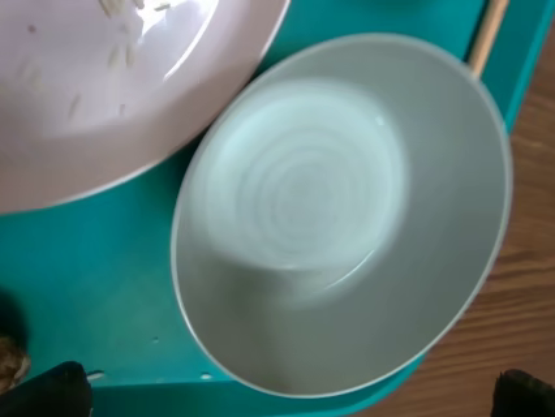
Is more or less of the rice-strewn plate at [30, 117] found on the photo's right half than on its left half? less
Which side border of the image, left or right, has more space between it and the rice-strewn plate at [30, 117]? right
